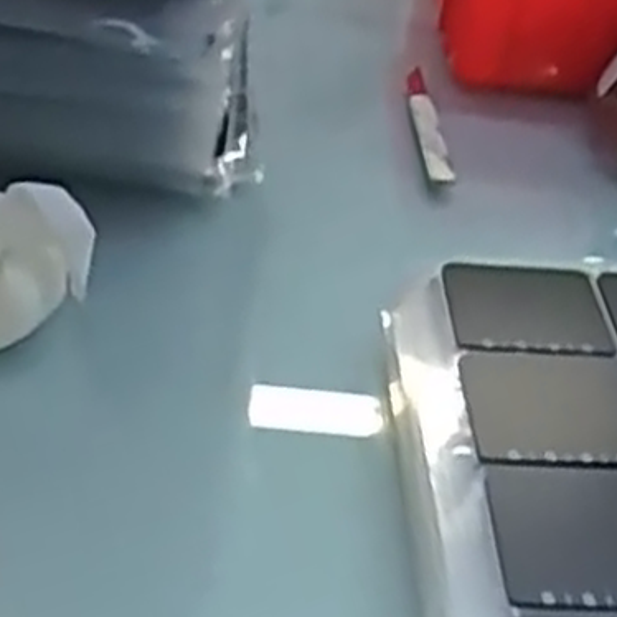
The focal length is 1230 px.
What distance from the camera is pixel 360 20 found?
28.54 inches

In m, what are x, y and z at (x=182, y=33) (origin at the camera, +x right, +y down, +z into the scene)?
(-0.047, -0.102, 0.450)

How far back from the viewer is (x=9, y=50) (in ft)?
1.482

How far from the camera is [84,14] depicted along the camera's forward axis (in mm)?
444

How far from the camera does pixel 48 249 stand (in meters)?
0.432

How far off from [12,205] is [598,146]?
0.293m

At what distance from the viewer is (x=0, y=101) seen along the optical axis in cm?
46.9

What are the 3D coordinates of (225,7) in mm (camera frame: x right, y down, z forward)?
(-31, -111, 447)

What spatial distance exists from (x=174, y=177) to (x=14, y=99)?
7.1 cm

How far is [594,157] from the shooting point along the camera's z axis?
574mm

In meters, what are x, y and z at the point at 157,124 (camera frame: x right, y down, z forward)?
(-0.059, -0.072, 0.478)

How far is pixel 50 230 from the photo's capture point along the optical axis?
0.428 meters

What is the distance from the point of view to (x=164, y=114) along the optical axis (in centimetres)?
47.4

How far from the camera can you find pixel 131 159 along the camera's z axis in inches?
19.30

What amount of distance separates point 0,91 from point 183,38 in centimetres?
7.4
